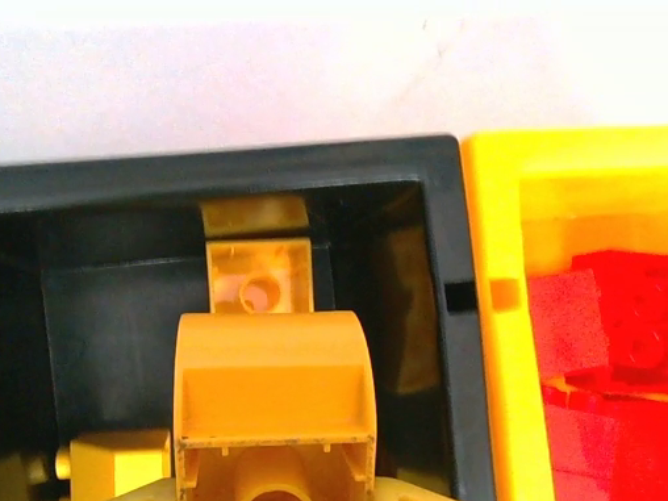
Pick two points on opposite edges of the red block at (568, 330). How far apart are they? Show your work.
Real size ≈ 3.1 cm
Opposite edges: (560, 273), (575, 371)
Size in the image = √((575 - 560)² + (371 - 273)²) = 99 px
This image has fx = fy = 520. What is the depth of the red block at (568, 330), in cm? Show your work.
Distance = focal length × real size / size in the image = 520 × 3.1 / 99 = 16.3 cm
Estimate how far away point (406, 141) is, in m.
0.107
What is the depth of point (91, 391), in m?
0.168
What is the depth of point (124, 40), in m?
0.178
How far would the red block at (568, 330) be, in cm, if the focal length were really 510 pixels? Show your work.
Distance = focal length × real size / size in the image = 510 × 3.1 / 99 = 16.0 cm
